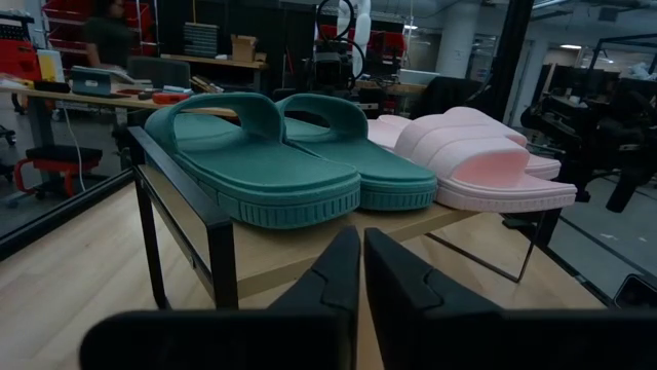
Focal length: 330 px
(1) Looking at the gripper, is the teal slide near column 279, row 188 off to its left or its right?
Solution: left
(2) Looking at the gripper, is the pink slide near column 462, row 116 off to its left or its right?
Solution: right
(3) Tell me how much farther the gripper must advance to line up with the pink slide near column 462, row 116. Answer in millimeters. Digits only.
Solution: 256
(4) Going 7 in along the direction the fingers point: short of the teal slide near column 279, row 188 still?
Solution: Nope
